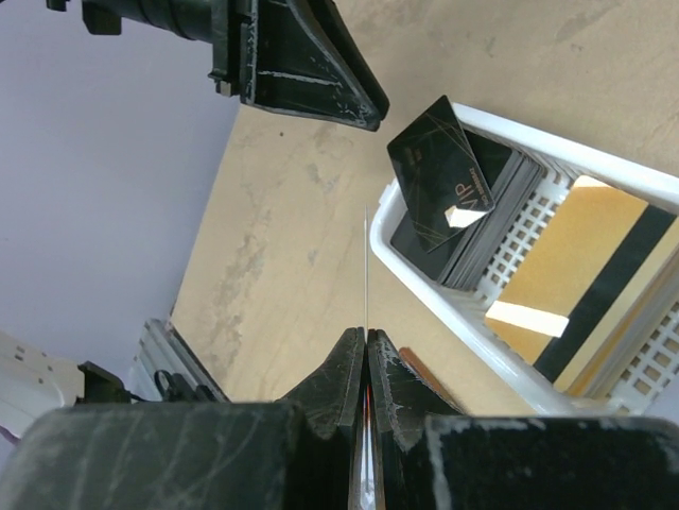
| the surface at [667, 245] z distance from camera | 17.1 cm |
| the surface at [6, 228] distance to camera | 66.0 cm |
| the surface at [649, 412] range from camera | 16.3 cm |
